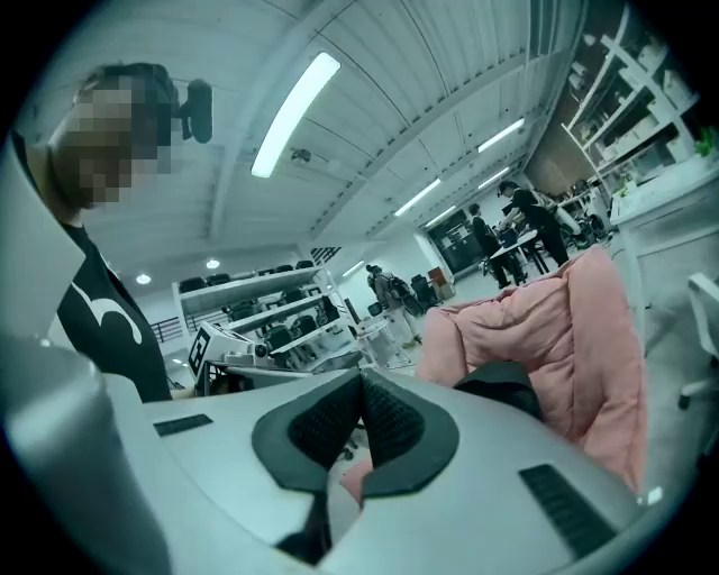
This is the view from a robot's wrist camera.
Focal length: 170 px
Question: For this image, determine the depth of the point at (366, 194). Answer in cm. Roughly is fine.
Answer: 324 centimeters

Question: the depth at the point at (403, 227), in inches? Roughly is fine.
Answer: 202 inches

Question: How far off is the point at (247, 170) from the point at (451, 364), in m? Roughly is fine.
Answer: 2.52 meters

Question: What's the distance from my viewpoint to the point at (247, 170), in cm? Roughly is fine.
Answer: 153 centimeters

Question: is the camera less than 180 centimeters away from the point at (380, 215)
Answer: no

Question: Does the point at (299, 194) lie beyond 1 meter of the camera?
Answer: yes

